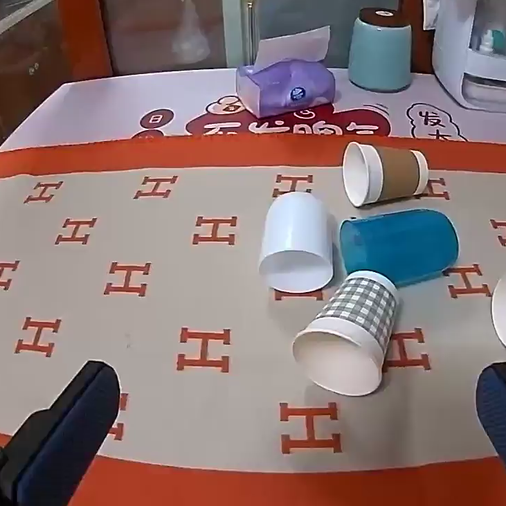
Q1. To slide the blue plastic cup at <399, 244> away from the purple tissue pack, which way should I push it, left or right, from the camera's view?
A. left
B. right
A1. B. right

Q2. Imagine wiping the image blank with a sideways stroke beginning at the right border. Does the blue plastic cup at <399, 244> vanish ahead of the centre point?
A. yes
B. no
A2. A. yes

Q3. From the viewpoint of someone standing in front of the camera but facing toward the lens, on which side, left or right, does the white plastic cup at <297, 242> sit relative to the teal canister?
A. right
B. left
A3. A. right

Q4. Pulled directly away from the camera, would the white plastic cup at <297, 242> lead the way ahead of the teal canister?
A. yes
B. no
A4. B. no

Q5. A shout from the camera bounces off each object. Which of the purple tissue pack or the blue plastic cup at <399, 244> sends its echo back slower?
A. the blue plastic cup
B. the purple tissue pack
A5. B. the purple tissue pack

Q6. Were the photo printed and hung upside down on a wall, which of the purple tissue pack or the grey checked paper cup at <349, 332> would be seen nearer the floor?
A. the purple tissue pack
B. the grey checked paper cup
A6. A. the purple tissue pack

